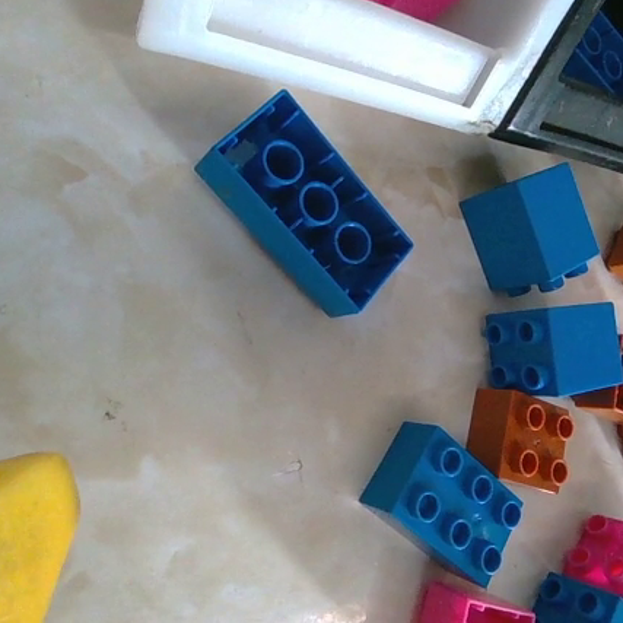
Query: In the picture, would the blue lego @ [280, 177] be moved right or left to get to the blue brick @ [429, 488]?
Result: right
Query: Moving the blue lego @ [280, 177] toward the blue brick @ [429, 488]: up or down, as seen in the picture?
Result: down
